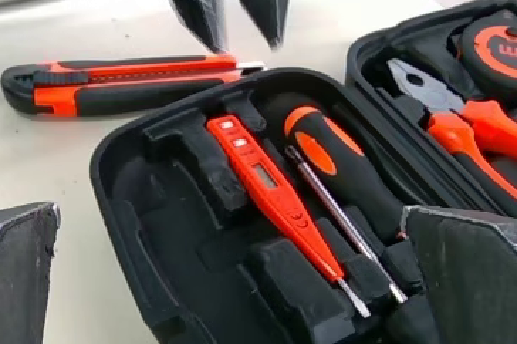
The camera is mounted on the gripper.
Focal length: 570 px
Planning a pinch grasp: is the screwdriver handle @ [335, 157] narrower than the 51 millimetres finger gap?
=> Yes
